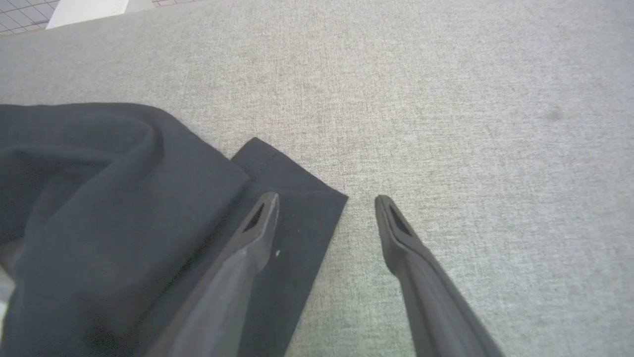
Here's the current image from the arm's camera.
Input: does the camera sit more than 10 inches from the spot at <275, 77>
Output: Nope
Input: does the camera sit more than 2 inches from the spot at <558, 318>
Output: Yep
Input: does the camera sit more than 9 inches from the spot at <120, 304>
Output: Nope
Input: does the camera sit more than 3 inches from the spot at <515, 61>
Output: Yep
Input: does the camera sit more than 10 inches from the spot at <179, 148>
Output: Nope
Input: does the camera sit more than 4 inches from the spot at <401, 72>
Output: Yep
